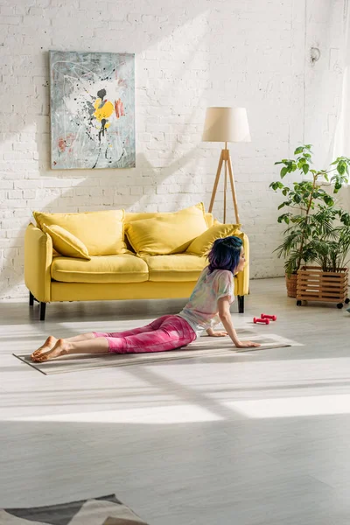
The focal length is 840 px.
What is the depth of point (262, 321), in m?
6.590
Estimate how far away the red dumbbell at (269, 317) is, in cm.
669.5
